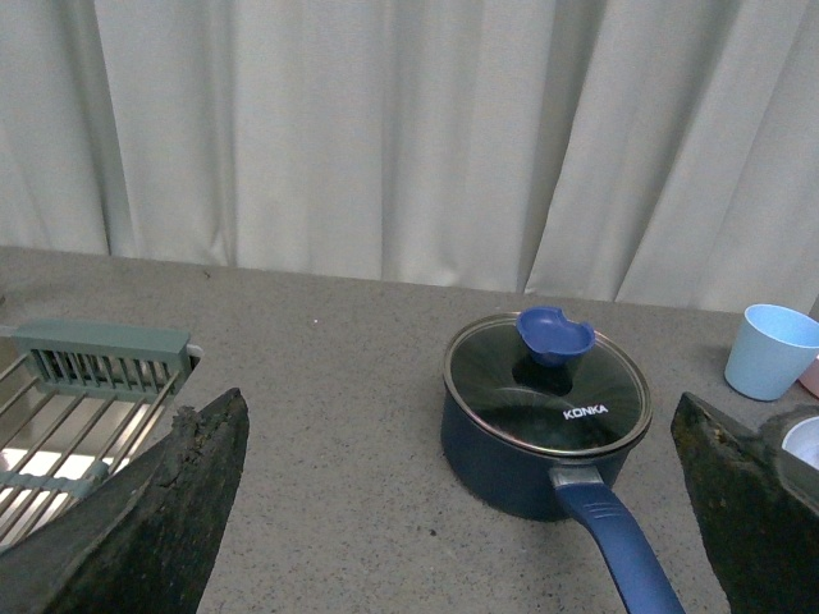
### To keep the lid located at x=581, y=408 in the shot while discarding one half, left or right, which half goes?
left

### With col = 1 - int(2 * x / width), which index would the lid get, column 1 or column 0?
column 0

